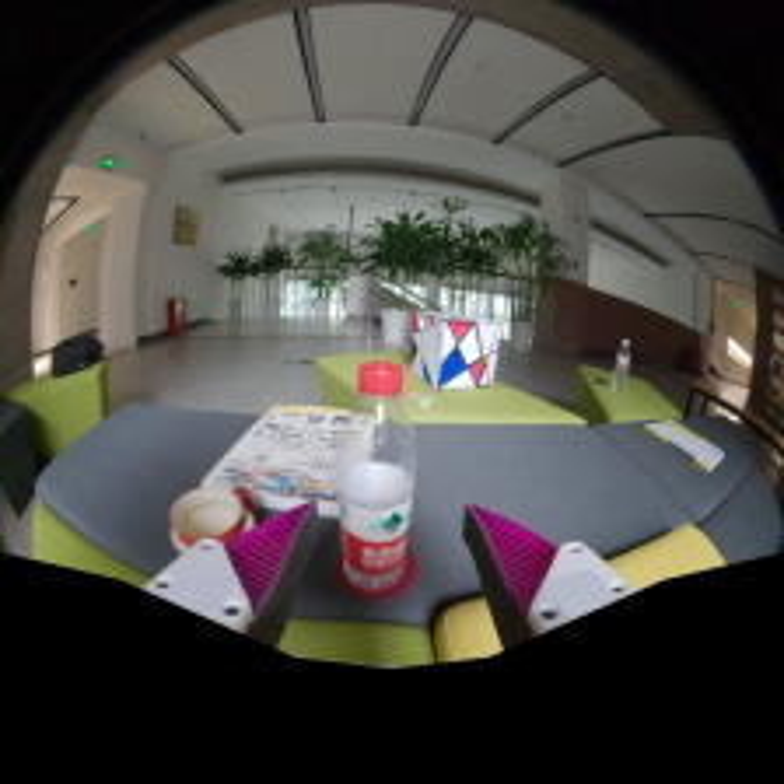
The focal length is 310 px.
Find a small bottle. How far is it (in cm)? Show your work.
Pixel: (376, 491)
Edge pixels: (341, 479), (414, 479)
Size in pixels = 414 - 341 = 73 px
Physical size ≈ 5.6 cm
Distance = focal length × physical size / size in pixels = 310 × 5.6 / 73 = 23.8 cm
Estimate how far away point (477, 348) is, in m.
0.90
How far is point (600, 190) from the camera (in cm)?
332.5
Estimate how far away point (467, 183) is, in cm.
492.8
